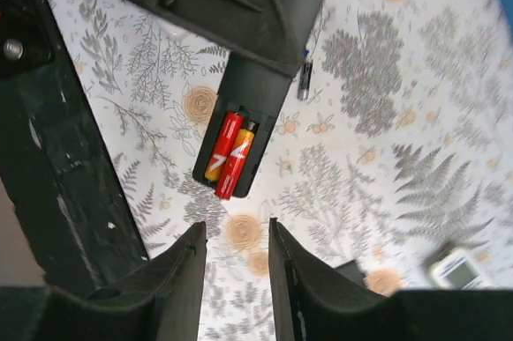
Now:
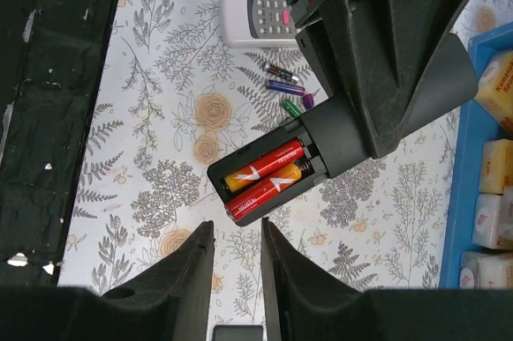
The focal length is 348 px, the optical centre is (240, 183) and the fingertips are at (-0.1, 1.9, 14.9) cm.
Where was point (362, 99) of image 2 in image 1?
[240, 49]
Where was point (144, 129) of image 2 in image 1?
[157, 156]
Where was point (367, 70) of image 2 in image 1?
[224, 26]
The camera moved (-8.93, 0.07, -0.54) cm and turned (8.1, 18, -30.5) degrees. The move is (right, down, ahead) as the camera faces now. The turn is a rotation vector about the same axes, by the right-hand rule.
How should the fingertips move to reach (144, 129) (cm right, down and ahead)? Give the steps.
In image 1: (157, 156)
Lens distortion: small
With the camera's turn undone = (157, 156) rotated by (-8.1, -18, 30.5) degrees = (51, 129)
Disparity in x = 51 − 144 = -93 px
Pixels from centre = 51 − 240 = -189 px
Depth = (focal length × move right − pixels from centre × move ahead) / disparity = (348 × (-8.93) − (-189) × (-0.54)) / (-93) = (-3107.64 − 102.06) / (-93) = -3209.7 / (-93) = 34.5 cm
Right of the camera = (x − centre x) × depth / focal length = (144 − 240) × 34.5 / 348 = -9.5 cm
Down from the camera = (y − centre y) × depth / focal length = (129 − 183) × 34.5 / 348 = -5.4 cm
From the fingertips = (right, down, depth) − fingertips = (-9.5, -5.4, 34.5) − (-0.1, 1.9, 14.9) = (-9.4, -7.3, 19.6) cm
Between the fingers? no
